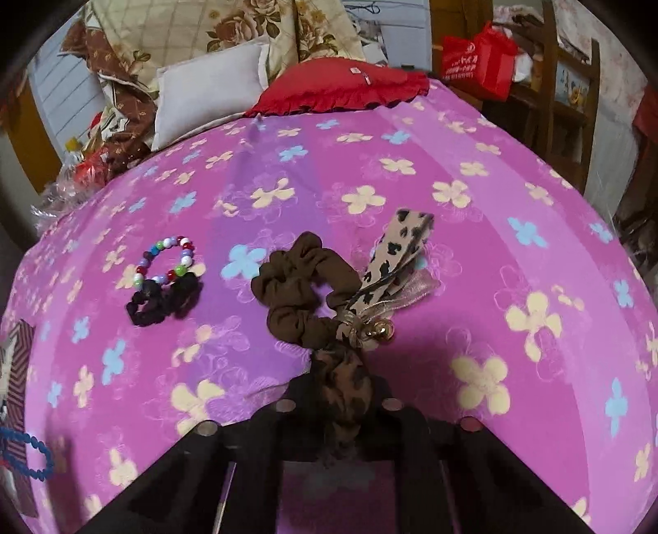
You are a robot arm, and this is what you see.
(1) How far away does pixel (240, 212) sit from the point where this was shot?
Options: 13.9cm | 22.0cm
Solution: 22.0cm
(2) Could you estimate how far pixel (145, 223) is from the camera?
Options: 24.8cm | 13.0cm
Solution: 24.8cm
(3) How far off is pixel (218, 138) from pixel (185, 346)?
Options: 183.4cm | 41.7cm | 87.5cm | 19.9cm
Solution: 41.7cm
